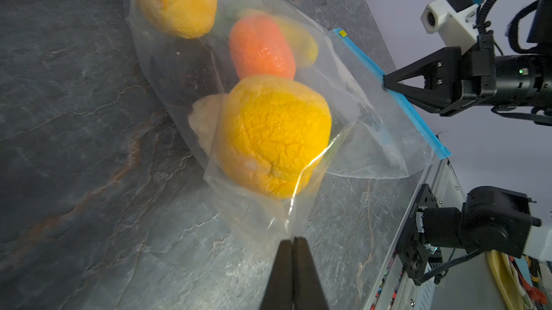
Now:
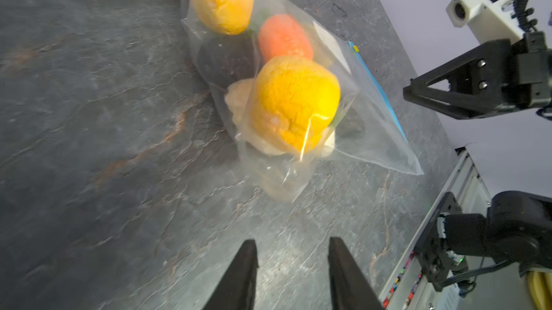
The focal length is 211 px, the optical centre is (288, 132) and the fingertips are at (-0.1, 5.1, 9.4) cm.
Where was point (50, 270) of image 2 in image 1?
out of view
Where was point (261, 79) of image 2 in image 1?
[229, 110]
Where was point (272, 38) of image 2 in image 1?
[244, 48]
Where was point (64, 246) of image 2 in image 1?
out of view
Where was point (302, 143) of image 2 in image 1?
[291, 191]
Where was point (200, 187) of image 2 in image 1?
[165, 232]
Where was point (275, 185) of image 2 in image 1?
[256, 233]
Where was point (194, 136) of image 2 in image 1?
[153, 169]
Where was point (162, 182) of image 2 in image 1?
[113, 236]
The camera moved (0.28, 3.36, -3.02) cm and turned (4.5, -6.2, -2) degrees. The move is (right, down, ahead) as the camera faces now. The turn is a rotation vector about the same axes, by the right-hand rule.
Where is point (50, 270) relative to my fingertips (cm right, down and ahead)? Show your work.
In image 1: out of view, so can't triangulate
Estimated depth ~ 13.4 cm
Right of the camera ~ -15.1 cm
Down from the camera ~ 8.2 cm
From the fingertips = (right, down, depth) - fingertips = (-15.1, 8.2, 13.4) - (-0.1, 5.1, 9.4) = (-15.0, 3.1, 4.0) cm
Between the fingers? no
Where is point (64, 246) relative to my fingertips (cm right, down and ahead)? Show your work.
In image 1: out of view, so can't triangulate
Estimated depth ~ 14.0 cm
Right of the camera ~ -14.9 cm
Down from the camera ~ 7.1 cm
From the fingertips = (right, down, depth) - fingertips = (-14.9, 7.1, 14.0) - (-0.1, 5.1, 9.4) = (-14.8, 2.0, 4.6) cm
Between the fingers? no
